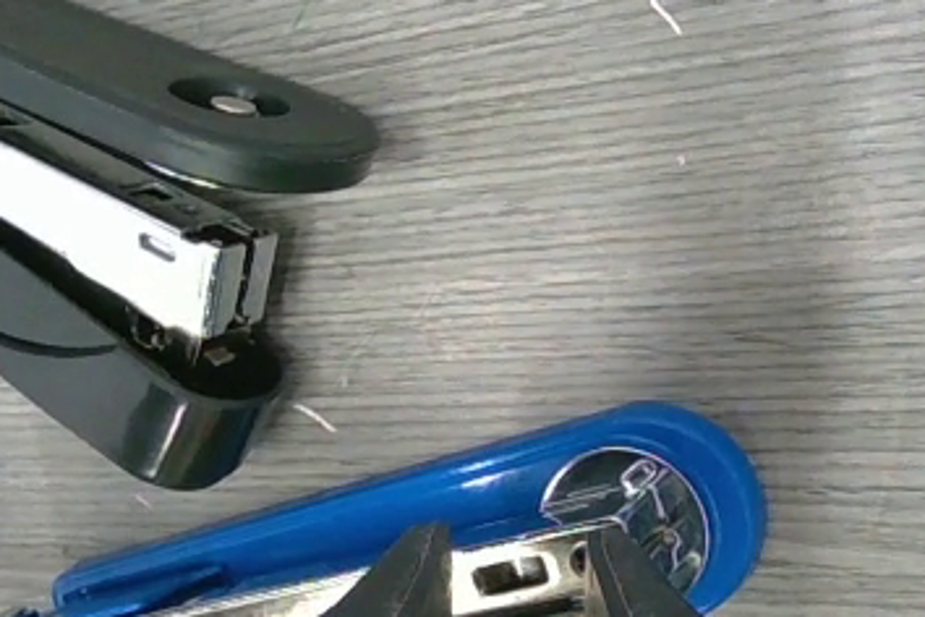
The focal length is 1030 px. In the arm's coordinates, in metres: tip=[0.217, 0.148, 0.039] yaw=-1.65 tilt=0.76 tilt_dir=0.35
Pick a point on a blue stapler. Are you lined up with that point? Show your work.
Blue stapler: at (631, 487)
Where the gripper would land if lowered straight down: (544, 532)
Error right in the picture ≈ 0.012 m
Error up in the picture ≈ 0.006 m
Picture right, in the arm's axes = (cos(yaw), sin(yaw)) = (cos(-1.65), sin(-1.65)) = (-0.079, -0.997)
Picture up, in the arm's axes = (-sin(yaw), cos(yaw)) = (0.997, -0.079)
Move = error right × picture right + error up × picture up = 0.012 × (-0.079, -0.997) + 0.006 × (0.997, -0.079) = (0.005, -0.012) m
New position = tip + move = (0.217, 0.148) + (0.005, -0.012) = (0.222, 0.136) m
Distance to move = √(0.005² + (-0.012)²) = 0.013 m
Lined up (within 0.02 m)? 0.013 < 0.02, so yes
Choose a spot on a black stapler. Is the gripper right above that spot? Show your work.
Black stapler: at (24, 37)
Where the gripper would land if lowered straight down: (544, 532)
Error right in the picture ≈ -0.083 m
Error up in the picture ≈ 0.077 m
Picture right, in the arm's axes = (cos(yaw), sin(yaw)) = (cos(-1.65), sin(-1.65)) = (-0.079, -0.997)
Picture up, in the arm's axes = (-sin(yaw), cos(yaw)) = (0.997, -0.079)
Move = error right × picture right + error up × picture up = -0.083 × (-0.079, -0.997) + 0.077 × (0.997, -0.079) = (0.083, 0.077) m
New position = tip + move = (0.217, 0.148) + (0.083, 0.077) = (0.300, 0.225) m
Distance to move = √(0.083² + 0.077²) = 0.113 m
Lined up (within 0.02 m)? 0.113 ≥ 0.02, so no
